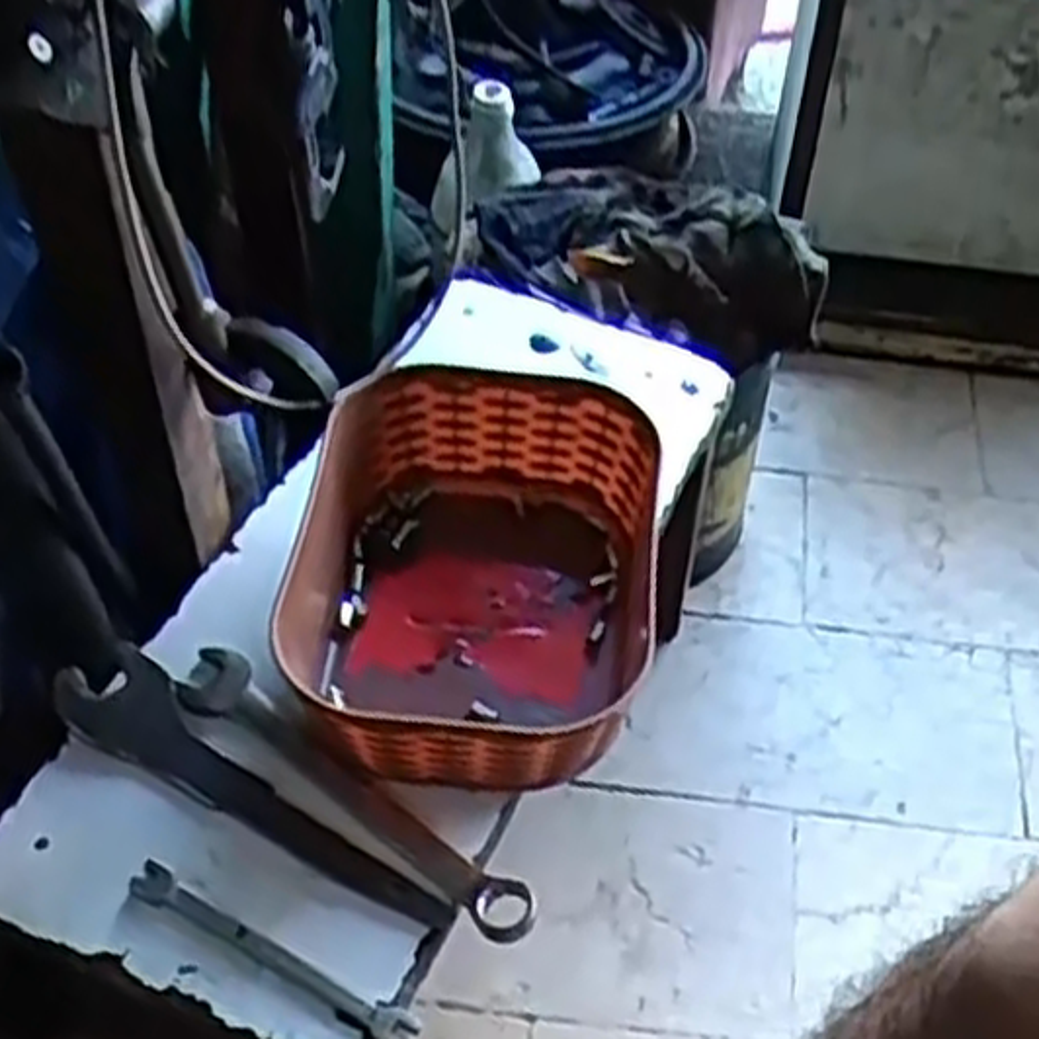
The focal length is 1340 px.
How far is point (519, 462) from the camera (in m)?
0.60
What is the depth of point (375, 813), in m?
0.59
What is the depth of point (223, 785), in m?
0.58
